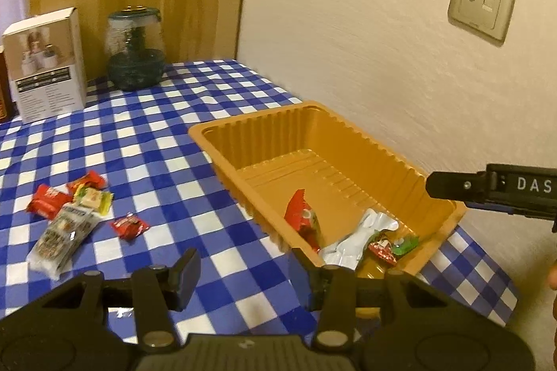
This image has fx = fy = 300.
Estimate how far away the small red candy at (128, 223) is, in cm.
30.0
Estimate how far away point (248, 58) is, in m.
0.717
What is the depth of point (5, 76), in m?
0.410
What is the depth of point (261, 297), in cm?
25.0
